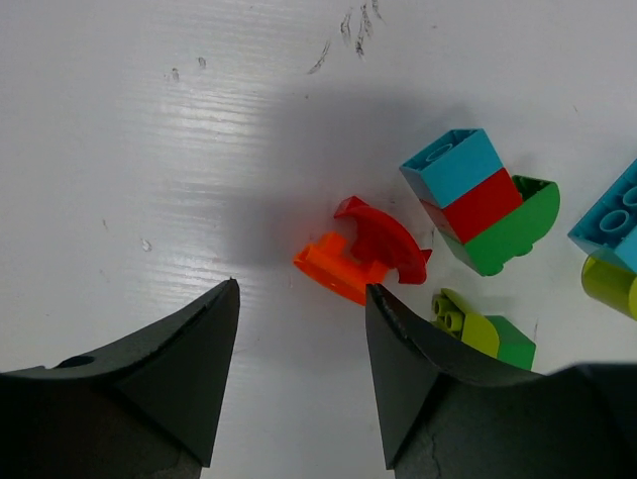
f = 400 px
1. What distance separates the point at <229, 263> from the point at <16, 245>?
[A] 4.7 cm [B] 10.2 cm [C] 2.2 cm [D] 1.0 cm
B
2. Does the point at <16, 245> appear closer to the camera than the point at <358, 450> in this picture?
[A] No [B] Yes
B
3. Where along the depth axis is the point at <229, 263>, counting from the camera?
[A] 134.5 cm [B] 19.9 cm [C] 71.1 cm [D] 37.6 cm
B
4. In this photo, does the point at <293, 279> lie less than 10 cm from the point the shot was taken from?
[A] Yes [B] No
B
